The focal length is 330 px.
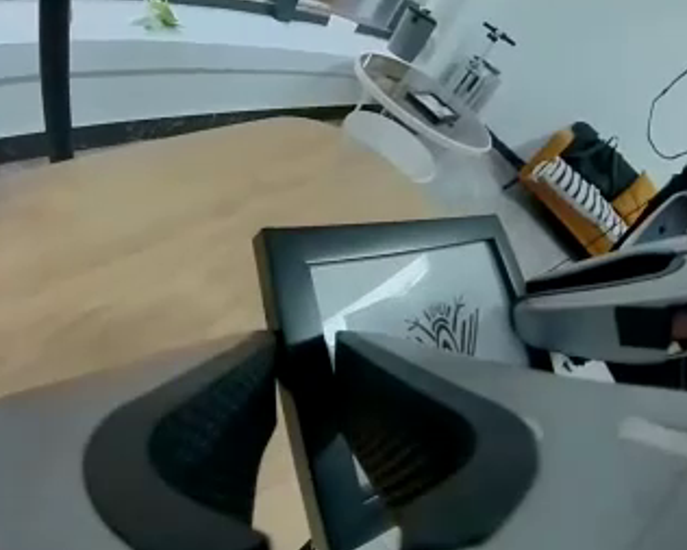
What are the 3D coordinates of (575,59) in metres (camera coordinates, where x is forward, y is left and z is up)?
(1.818, -1.774, 1.446)

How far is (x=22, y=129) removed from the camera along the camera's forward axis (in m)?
0.592

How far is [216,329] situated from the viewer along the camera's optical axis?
343 mm

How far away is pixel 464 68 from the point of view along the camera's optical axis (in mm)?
1769

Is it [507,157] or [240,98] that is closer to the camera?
[240,98]

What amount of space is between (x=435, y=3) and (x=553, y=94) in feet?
4.200

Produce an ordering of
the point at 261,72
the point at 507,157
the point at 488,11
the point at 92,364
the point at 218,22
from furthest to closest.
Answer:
the point at 507,157 → the point at 488,11 → the point at 261,72 → the point at 218,22 → the point at 92,364

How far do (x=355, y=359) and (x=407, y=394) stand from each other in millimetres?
25

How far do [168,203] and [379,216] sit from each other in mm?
344

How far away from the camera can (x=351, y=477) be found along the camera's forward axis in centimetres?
13.1

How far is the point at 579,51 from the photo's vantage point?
1766mm

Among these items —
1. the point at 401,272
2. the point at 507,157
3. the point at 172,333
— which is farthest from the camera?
the point at 507,157

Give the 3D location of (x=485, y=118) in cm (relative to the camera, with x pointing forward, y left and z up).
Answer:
(246.2, -124.3, 125.9)

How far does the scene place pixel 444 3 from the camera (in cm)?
138.4

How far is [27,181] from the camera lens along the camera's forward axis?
28.5cm

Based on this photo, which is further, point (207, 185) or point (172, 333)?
point (207, 185)

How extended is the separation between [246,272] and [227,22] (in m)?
1.000

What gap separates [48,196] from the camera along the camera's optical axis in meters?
0.296

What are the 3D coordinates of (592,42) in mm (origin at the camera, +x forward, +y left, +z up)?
(1677, -1870, 1515)

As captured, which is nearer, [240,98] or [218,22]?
[218,22]

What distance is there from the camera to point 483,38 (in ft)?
5.728

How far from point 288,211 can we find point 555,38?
8.792 feet

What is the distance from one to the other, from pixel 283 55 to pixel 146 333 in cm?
105.5
